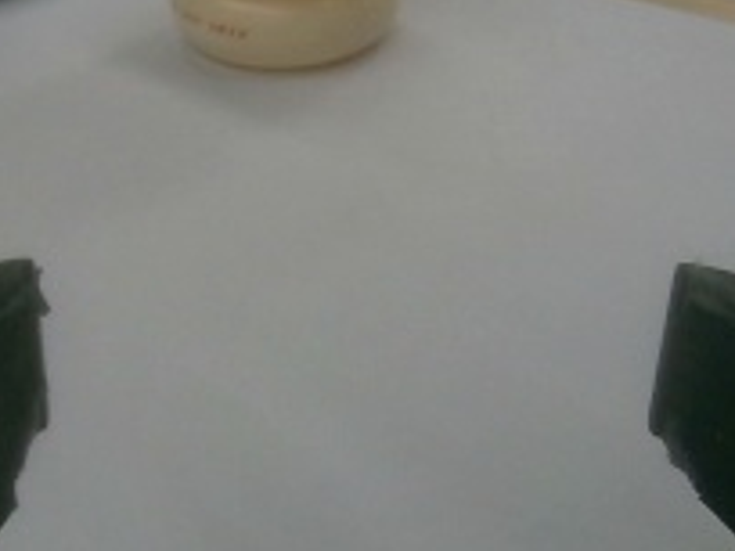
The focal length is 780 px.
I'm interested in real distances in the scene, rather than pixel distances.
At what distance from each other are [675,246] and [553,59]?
0.130m

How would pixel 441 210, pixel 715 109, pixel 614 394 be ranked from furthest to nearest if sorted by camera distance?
pixel 715 109 > pixel 441 210 > pixel 614 394

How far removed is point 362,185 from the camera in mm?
273

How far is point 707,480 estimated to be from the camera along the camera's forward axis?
9.7cm

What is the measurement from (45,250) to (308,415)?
0.106m

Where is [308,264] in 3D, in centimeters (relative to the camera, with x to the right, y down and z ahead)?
(-1.9, -0.3, 24.1)

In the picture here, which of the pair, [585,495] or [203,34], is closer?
[585,495]

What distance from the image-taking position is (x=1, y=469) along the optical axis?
7.9 cm

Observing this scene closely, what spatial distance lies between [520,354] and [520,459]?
1.35 inches

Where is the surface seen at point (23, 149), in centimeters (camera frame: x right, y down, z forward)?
(-13.0, -4.8, 28.1)

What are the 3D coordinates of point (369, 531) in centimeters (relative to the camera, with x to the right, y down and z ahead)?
(0.0, 5.6, 17.5)

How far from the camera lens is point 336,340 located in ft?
0.713

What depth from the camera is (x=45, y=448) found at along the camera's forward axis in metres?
0.184

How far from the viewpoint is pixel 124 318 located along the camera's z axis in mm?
218

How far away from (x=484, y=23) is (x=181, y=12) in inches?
5.69

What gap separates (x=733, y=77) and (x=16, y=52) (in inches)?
12.36

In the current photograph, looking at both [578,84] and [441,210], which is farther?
[578,84]

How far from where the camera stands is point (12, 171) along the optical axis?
0.270 meters

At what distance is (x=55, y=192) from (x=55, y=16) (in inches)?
6.12

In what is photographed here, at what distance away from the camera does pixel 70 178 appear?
26.8 centimetres

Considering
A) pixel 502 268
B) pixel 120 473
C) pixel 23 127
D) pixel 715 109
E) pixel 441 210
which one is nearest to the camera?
pixel 120 473

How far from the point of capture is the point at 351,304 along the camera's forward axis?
228 millimetres
